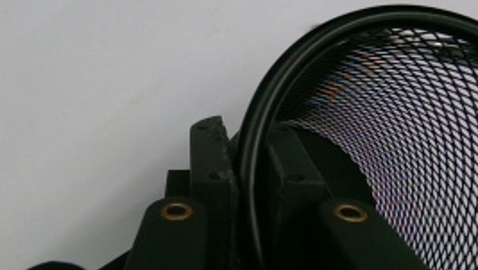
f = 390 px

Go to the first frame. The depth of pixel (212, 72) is 27.4 centimetres.
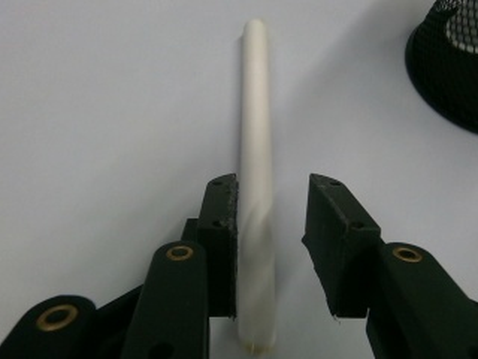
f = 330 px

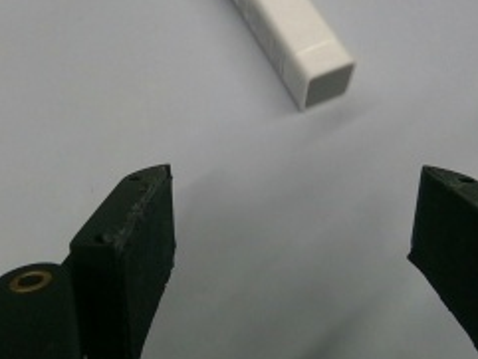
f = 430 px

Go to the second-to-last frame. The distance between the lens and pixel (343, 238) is 7.3 centimetres.
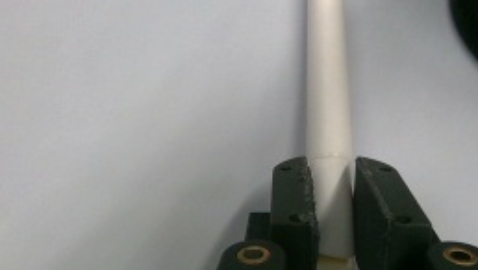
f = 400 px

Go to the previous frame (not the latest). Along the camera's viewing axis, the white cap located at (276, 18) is 15.4 centimetres out.
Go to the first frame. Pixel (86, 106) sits 25.7 centimetres from the camera.
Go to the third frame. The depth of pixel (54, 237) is 14.3 centimetres.
